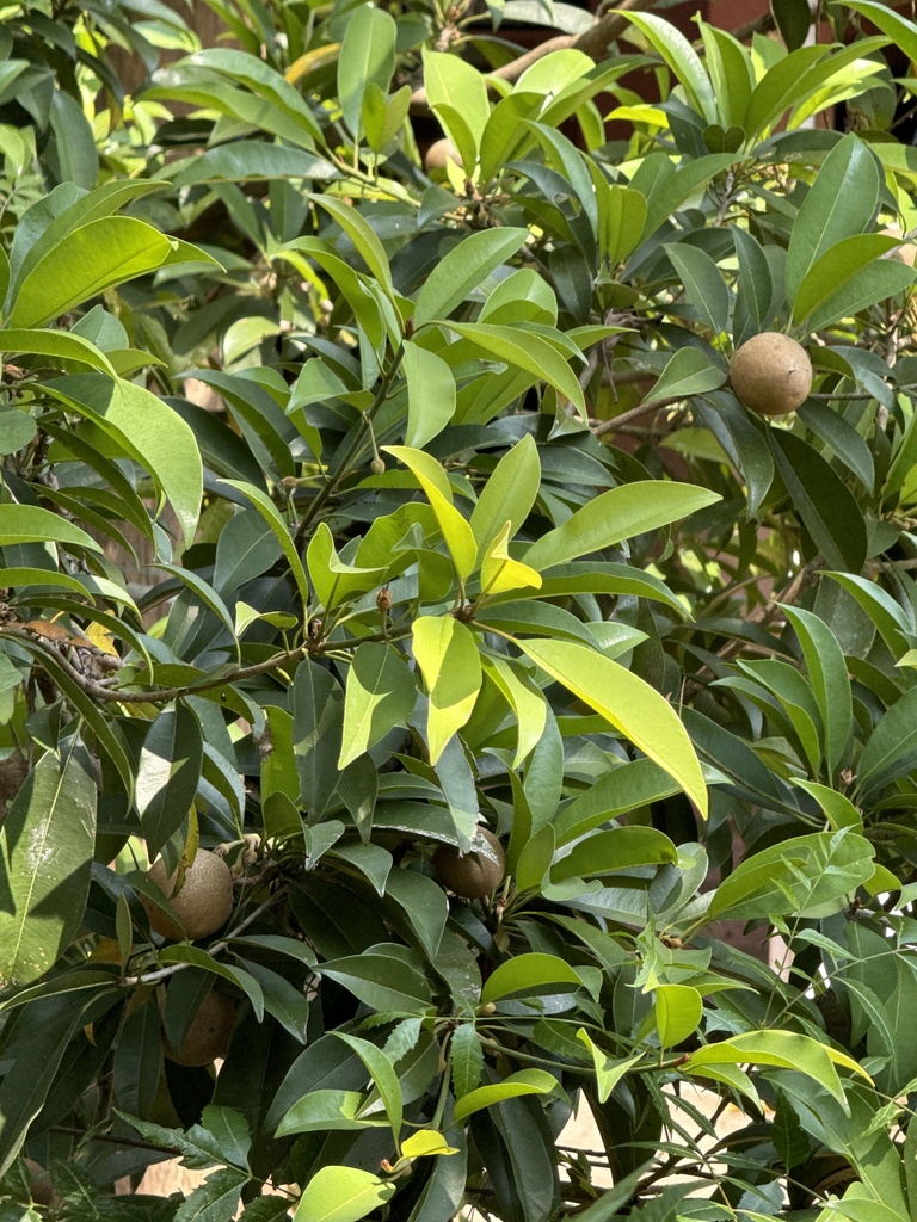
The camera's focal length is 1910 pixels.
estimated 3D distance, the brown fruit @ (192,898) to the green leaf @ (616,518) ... 36 cm.
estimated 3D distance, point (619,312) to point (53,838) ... 66 cm.
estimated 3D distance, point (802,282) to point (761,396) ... 8 cm.
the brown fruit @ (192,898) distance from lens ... 116 cm.
